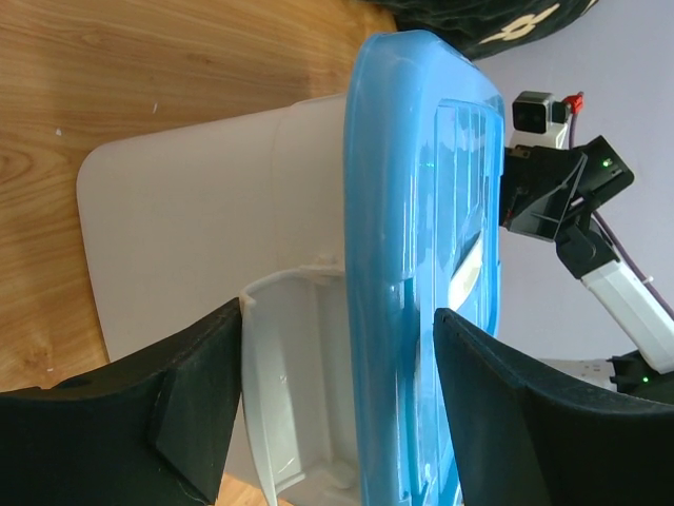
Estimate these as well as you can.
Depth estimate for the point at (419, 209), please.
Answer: 12.9 cm.
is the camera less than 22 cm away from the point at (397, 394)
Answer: Yes.
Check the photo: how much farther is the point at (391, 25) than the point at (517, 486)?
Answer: 56.0 cm.
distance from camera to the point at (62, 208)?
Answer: 20.7 cm.
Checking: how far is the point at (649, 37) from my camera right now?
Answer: 71.6 cm.
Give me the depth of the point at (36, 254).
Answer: 19.7 cm.
